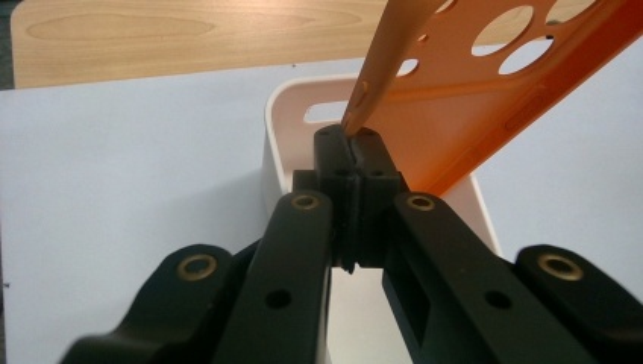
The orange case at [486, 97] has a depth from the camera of 14 centimeters.
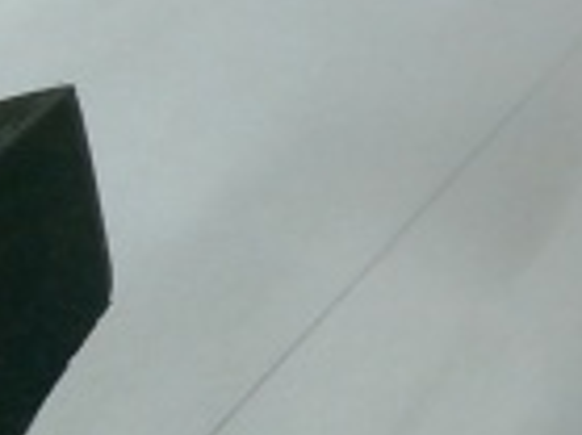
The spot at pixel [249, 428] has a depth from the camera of 23 centimeters.
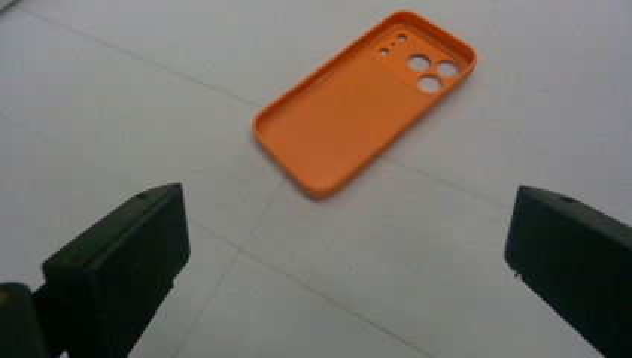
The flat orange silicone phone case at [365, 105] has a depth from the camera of 23 centimeters.
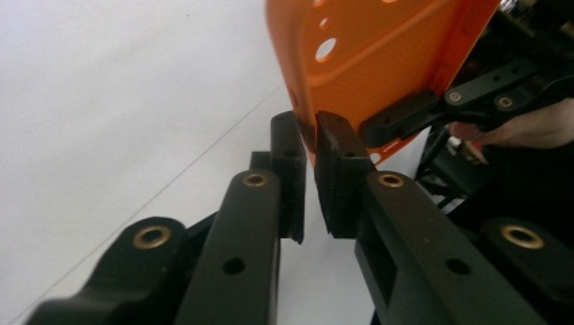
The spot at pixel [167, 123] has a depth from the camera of 25 centimeters.
